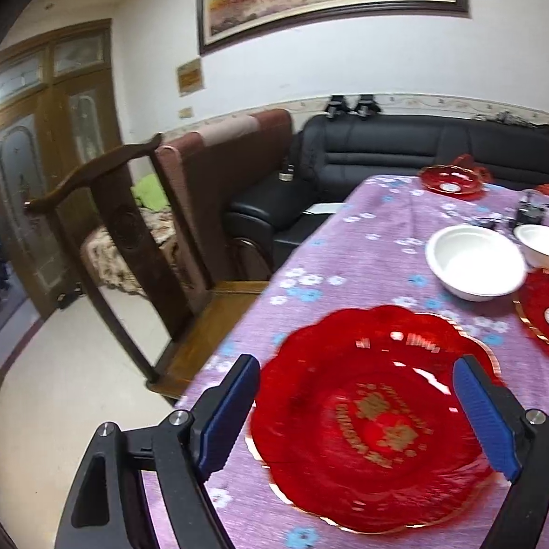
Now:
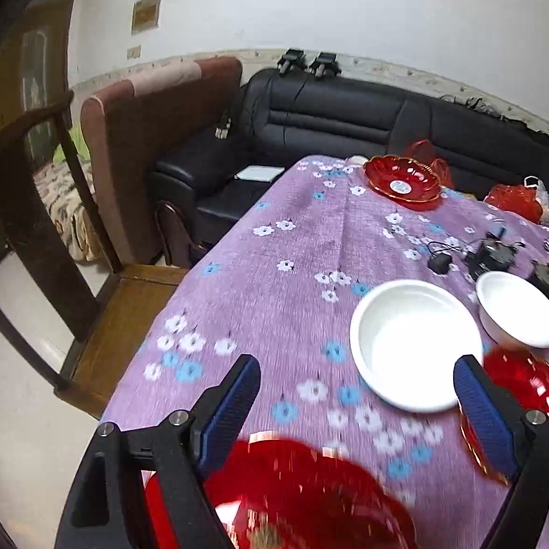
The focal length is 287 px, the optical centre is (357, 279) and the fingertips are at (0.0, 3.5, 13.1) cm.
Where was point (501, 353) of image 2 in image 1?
[541, 270]
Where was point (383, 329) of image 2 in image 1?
[453, 259]
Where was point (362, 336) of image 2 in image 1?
[438, 258]
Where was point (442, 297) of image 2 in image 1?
[490, 235]
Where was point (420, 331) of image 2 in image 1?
[479, 261]
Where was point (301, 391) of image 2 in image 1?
[397, 302]
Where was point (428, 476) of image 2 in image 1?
[501, 354]
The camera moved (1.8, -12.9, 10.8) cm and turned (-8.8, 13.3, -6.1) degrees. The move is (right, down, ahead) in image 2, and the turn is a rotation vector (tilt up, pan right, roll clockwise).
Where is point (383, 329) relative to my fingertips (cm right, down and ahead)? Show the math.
Same point in image 1: (453, 259)
Lens distortion: small
Without the rotation = (453, 259) rotated by (8.8, -13.3, 6.1) degrees = (388, 223)
Parallax in y = 223 - 329 = -106 px
Pixels from centre = 223 - 279 = -56 px
Depth = (focal length * move down - pixels from centre * move ahead) / parallax = (287 * (-12.9) - (-56) * 10.8) / (-106) = (-3702.3 - (-604.8)) / (-106) = -3097.5 / (-106) = 29.2 cm
Right of the camera = (x - centre x) * depth / focal length = (383 - 357) * 29.2 / 287 = 2.6 cm
Down from the camera = (y - centre y) * depth / focal length = (329 - 279) * 29.2 / 287 = 5.1 cm
Offset = (right, down, depth) - fingertips = (2.6, 5.1, 29.2) - (0.0, 3.5, 13.1) = (2.6, 1.6, 16.1) cm
Is that point where the fingertips would close? no
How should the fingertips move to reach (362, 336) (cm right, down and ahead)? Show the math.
Same point in image 1: (438, 258)
Lens distortion: small
Without the rotation = (438, 258) rotated by (8.8, -13.3, 6.1) degrees = (374, 220)
Parallax in y = 220 - 336 = -116 px
Pixels from centre = 220 - 279 = -59 px
Depth = (focal length * move down - pixels from centre * move ahead) / parallax = (287 * (-12.9) - (-59) * 10.8) / (-116) = (-3702.3 - (-637.2)) / (-116) = -3065.1 / (-116) = 26.4 cm
Right of the camera = (x - centre x) * depth / focal length = (362 - 357) * 26.4 / 287 = 0.5 cm
Down from the camera = (y - centre y) * depth / focal length = (336 - 279) * 26.4 / 287 = 5.2 cm
Offset = (right, down, depth) - fingertips = (0.5, 5.2, 26.4) - (0.0, 3.5, 13.1) = (0.5, 1.7, 13.3) cm
Is that point where the fingertips would close? no
